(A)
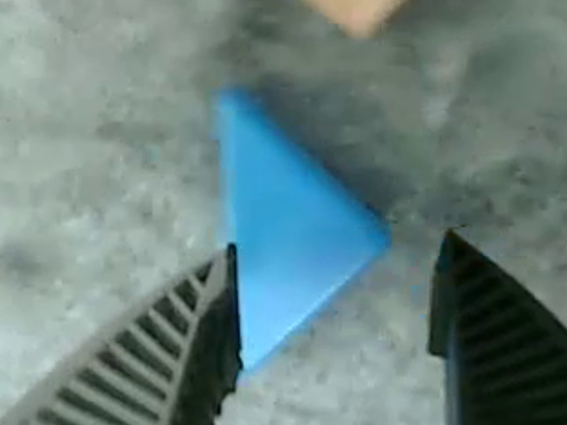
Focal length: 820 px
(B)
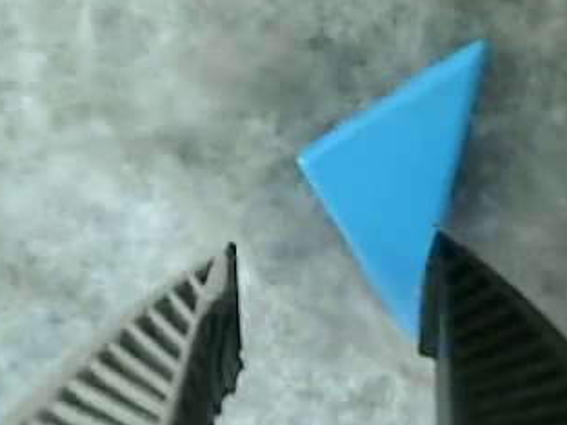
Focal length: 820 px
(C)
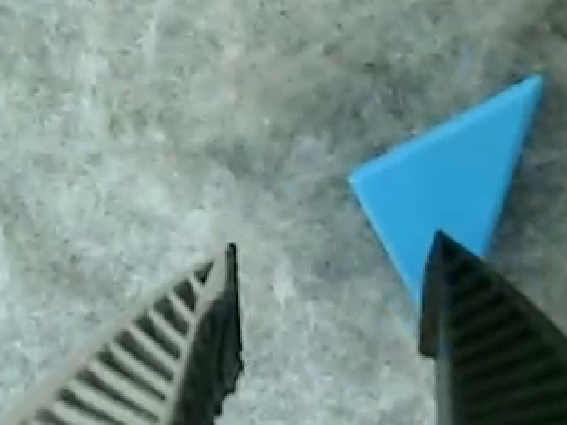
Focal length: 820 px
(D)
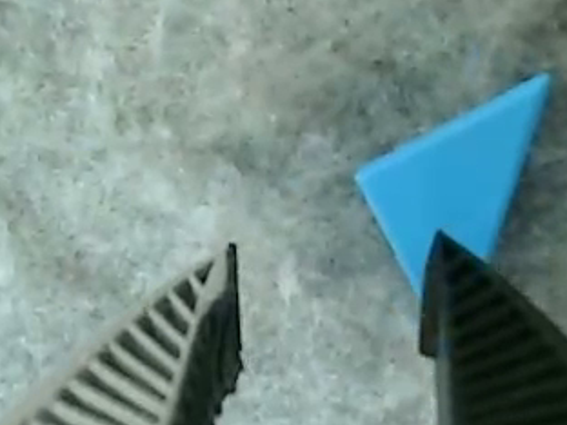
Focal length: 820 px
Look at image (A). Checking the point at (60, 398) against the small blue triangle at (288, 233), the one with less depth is the point at (60, 398).
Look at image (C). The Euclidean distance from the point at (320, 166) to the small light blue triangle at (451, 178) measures 1.0 inches.
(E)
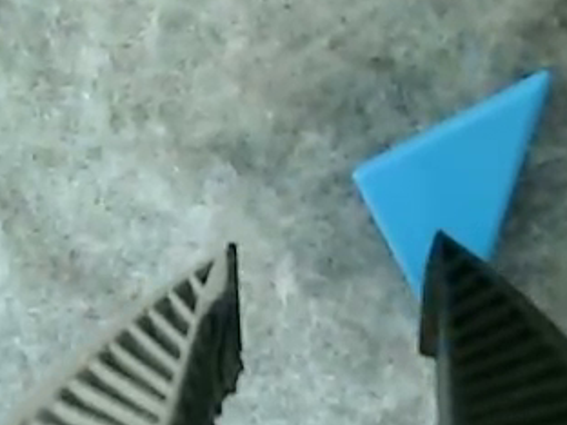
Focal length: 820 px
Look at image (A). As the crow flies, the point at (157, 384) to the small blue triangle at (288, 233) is 1.5 inches.
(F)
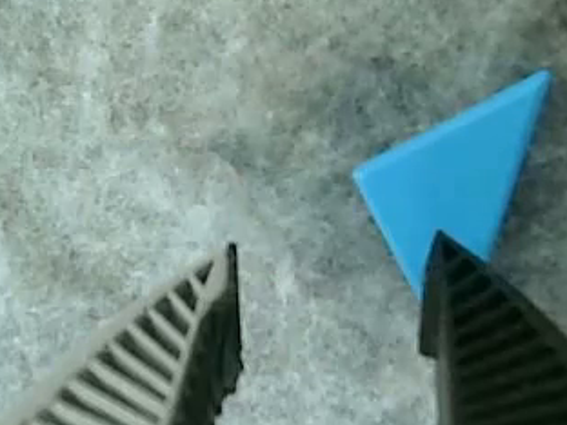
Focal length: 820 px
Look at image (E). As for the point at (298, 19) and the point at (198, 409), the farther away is the point at (298, 19).
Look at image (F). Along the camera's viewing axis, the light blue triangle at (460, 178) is 5.0 inches out.
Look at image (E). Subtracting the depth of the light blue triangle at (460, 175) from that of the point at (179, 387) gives -1.2 inches.
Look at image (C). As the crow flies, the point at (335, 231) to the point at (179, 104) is 1.4 inches.
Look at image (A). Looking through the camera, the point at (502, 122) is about 5.0 inches away.
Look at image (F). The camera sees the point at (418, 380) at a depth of 5.7 inches.
